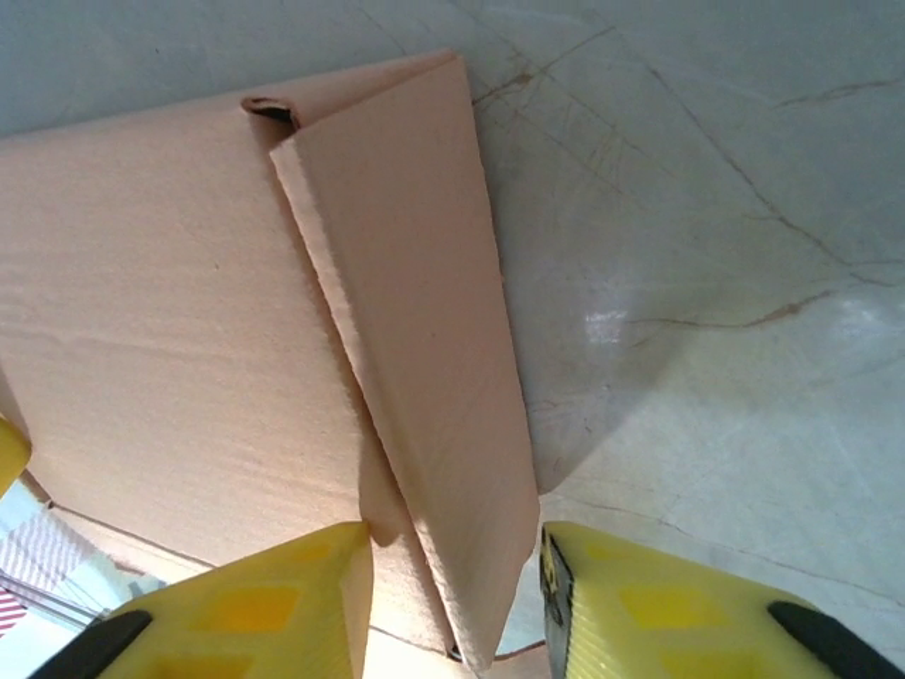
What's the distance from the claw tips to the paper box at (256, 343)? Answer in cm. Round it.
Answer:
~5 cm.
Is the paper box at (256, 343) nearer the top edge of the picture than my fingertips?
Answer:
Yes.
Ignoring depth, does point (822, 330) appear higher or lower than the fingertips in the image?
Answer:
Higher.
